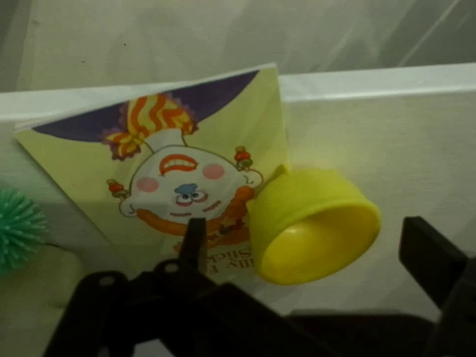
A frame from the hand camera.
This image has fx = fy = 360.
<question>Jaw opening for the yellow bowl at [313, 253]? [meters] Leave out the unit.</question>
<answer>0.056</answer>
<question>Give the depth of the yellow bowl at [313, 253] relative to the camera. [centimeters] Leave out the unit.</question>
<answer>17.5</answer>
